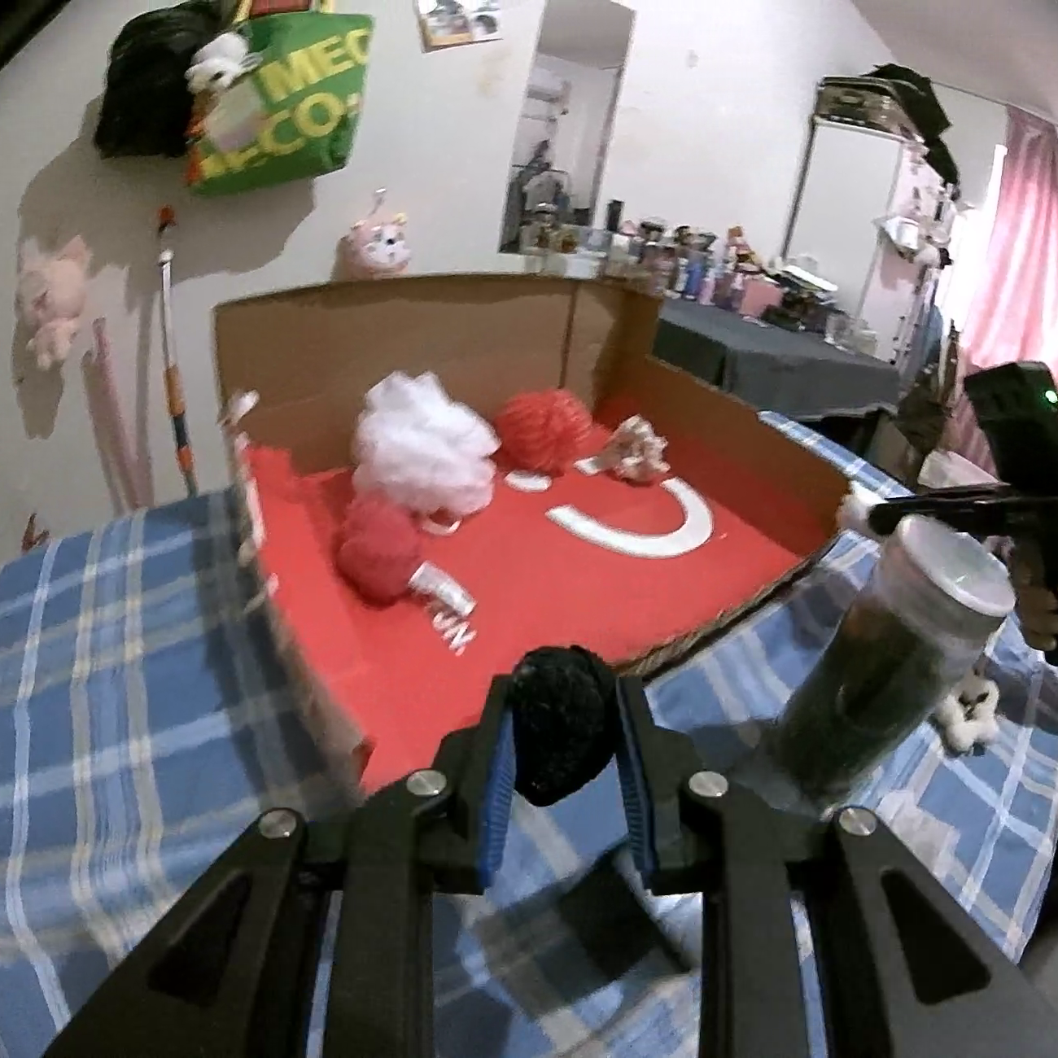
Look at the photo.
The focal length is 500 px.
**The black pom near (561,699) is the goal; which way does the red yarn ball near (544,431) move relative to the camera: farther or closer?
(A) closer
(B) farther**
(A)

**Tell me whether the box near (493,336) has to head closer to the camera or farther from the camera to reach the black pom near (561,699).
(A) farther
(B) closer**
(B)

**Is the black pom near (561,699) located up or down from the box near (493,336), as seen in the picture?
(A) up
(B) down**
(B)

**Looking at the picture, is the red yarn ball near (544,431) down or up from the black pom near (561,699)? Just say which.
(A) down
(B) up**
(B)

